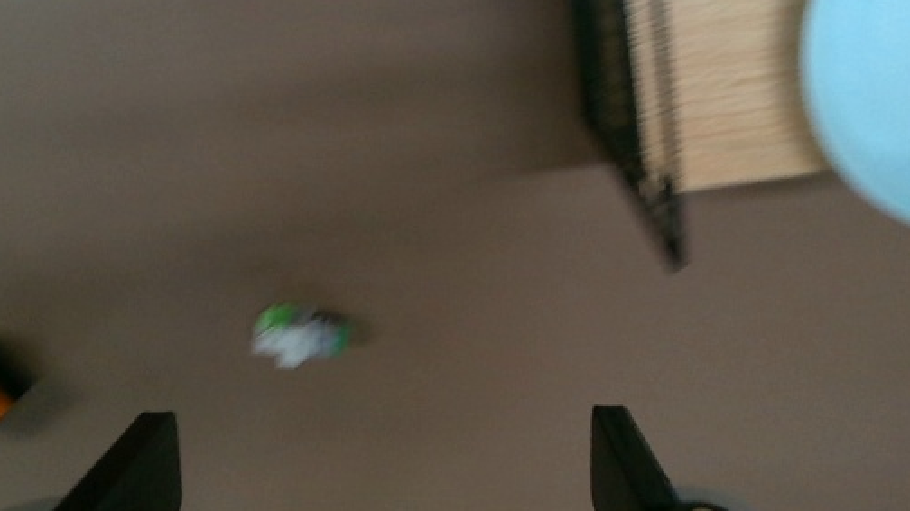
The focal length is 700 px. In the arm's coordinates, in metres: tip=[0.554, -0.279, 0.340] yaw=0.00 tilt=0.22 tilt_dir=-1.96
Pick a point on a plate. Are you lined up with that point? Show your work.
Plate: at (903, 31)
Where the gripper would land: (459, 105)
Gap right in the picture ≈ 0.203 m
Gap up in the picture ≈ 0.069 m
Picture right, in the arm's axes = (cos(yaw), sin(yaw)) = (cos(0.00), sin(0.00)) = (1.000, 0.000)
Picture up, in the arm's axes = (-sin(yaw), cos(yaw)) = (0.000, 1.000)
Move = gap right * picture right + gap up * picture up = 0.203 * (1.000, 0.000) + 0.069 * (0.000, 1.000) = (0.203, 0.069) m
Goal = tip + move = (0.554, -0.279) + (0.203, 0.069) = (0.757, -0.210) m
Length of the move = sqrt(0.203^2 + 0.069^2) = 0.214 m
Lined up (within 0.02 m)? 0.214 >= 0.02, so no
